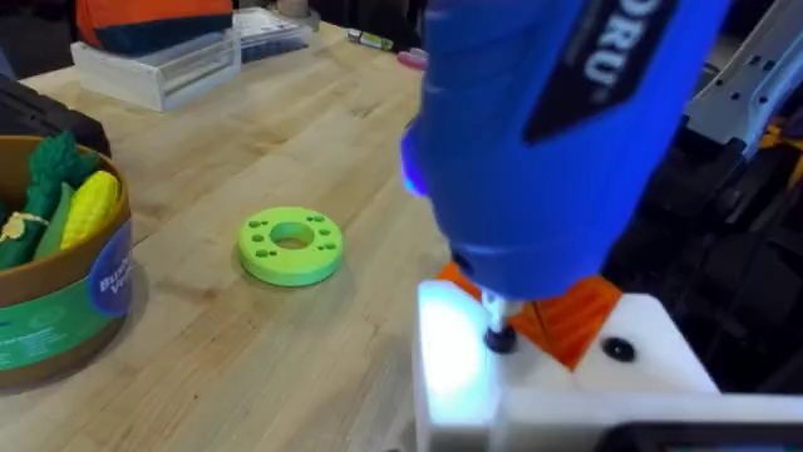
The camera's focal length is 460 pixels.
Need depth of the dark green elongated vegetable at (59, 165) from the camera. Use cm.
~26.2 cm

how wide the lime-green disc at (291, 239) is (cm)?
~8.4 cm

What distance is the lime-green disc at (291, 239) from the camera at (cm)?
~41.3 cm

